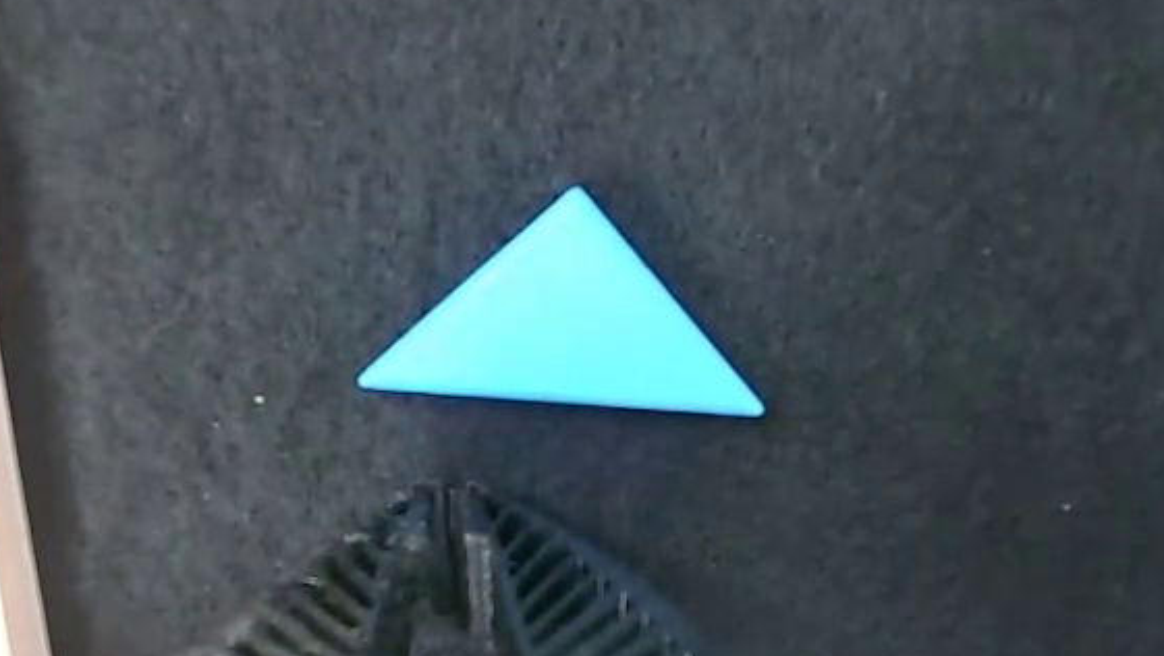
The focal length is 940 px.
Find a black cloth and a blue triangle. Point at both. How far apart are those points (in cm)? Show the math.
Black cloth: pixel (891, 135), depth ≈ 11.1 cm
Blue triangle: pixel (563, 318), depth ≈ 10.8 cm
Offset in the image plane ≈ 4.4 cm
Depth offset = 11.1 - 10.8 = 0.3 cm
Distance = √(offset in the image plane² + depth offset²) = √(4.4² + 0.3²) = 4.4 cm
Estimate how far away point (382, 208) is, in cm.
11.5
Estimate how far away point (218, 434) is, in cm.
12.2
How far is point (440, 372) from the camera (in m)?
0.11
